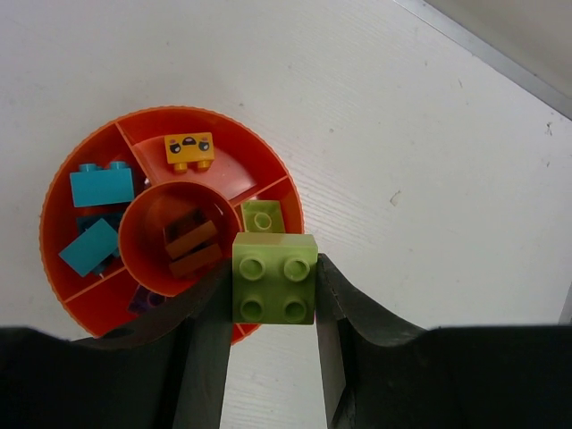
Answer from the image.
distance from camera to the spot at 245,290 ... 13 centimetres
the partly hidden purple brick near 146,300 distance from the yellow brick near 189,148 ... 11 centimetres
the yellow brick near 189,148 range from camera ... 24 centimetres
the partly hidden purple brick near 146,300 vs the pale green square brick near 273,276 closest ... the pale green square brick
